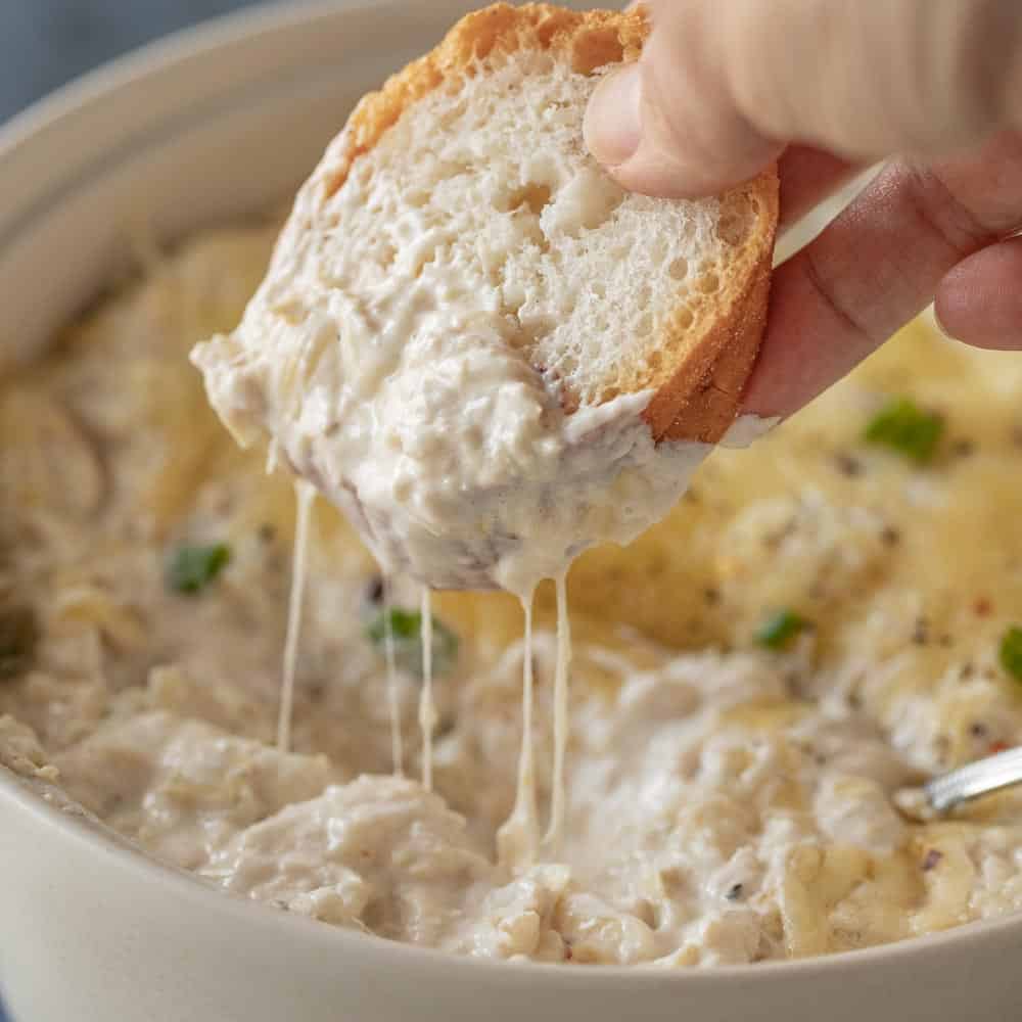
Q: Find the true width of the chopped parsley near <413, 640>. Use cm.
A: 0.7cm or so.
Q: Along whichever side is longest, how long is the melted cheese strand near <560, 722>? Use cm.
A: That's around 3.1cm.
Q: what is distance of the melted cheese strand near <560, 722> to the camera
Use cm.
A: Maybe 25.2cm.
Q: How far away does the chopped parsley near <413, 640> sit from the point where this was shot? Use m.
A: Looks like 0.287m.
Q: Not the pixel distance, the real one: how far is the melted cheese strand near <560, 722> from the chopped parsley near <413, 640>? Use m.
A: Around 0.039m, point to point.
